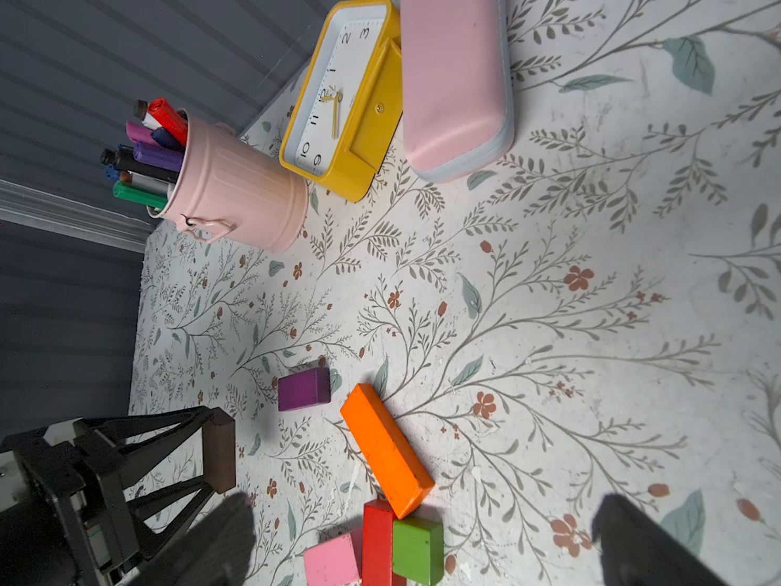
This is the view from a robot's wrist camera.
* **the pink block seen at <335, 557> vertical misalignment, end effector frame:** 180 millimeters down
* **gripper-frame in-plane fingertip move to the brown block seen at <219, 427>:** 165 millimeters to the left; 111 millimeters down
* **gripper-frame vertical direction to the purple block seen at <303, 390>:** down
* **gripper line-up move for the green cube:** 8 millimeters to the left; 133 millimeters down
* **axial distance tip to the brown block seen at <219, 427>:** 145 millimeters
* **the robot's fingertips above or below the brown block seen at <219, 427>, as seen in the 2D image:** below
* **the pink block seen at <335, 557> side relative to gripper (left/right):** left
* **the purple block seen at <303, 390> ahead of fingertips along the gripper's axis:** 188 millimeters
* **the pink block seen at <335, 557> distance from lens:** 261 millimeters
